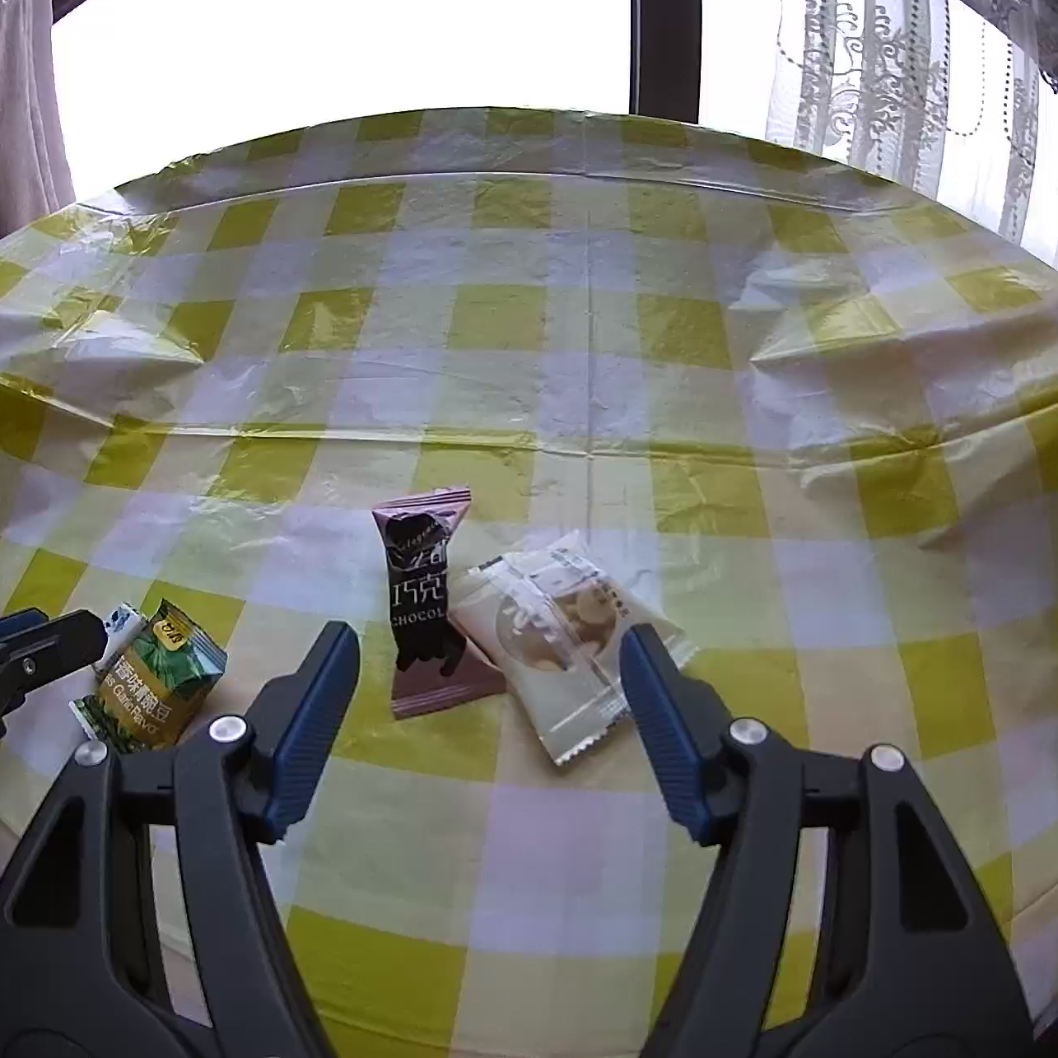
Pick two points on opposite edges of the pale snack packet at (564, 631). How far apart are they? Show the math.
Actual size ≈ 5.1 cm
Edge pixels: (504, 675), (625, 589)
Size in the image = √((625 − 504)² + (675 − 589)²) = 148 px
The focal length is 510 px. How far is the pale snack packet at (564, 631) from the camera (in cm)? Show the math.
Depth = focal length × actual size ÷ size in the image = 510 × 5.1 ÷ 148 = 17.6 cm
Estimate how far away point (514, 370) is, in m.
0.27
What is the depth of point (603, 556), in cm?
20.4
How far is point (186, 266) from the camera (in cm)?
33.3
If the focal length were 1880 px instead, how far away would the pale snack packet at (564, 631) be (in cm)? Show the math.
Depth = focal length × actual size ÷ size in the image = 1880 × 5.1 ÷ 148 = 64.8 cm
